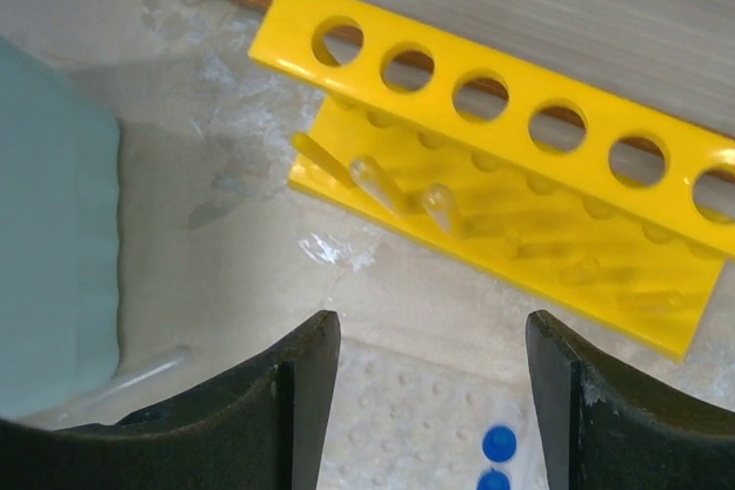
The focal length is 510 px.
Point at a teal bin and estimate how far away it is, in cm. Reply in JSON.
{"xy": [24, 188], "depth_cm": 23.1}
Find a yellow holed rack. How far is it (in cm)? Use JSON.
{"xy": [599, 241], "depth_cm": 25.7}
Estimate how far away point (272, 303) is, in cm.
29.2
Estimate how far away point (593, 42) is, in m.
0.280
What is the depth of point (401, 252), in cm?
28.5
